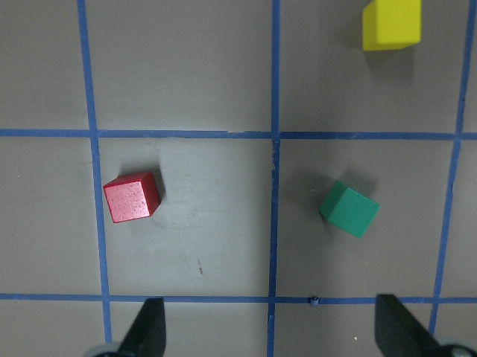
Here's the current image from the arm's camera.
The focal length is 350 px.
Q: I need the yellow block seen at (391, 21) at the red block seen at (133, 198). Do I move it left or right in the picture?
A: Left
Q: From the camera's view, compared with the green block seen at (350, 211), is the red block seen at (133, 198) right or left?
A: Left
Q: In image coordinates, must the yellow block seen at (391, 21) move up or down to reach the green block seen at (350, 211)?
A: Down
